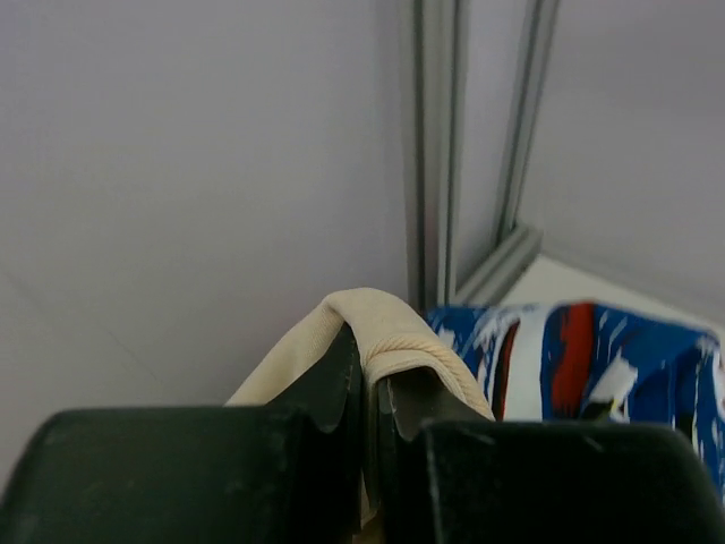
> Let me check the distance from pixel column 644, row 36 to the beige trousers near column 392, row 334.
0.544 m
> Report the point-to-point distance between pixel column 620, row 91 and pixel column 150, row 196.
0.537 m
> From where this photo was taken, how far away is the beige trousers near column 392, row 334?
0.111 m
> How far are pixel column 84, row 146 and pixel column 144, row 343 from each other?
0.125 m
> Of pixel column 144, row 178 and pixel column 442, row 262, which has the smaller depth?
pixel column 144, row 178
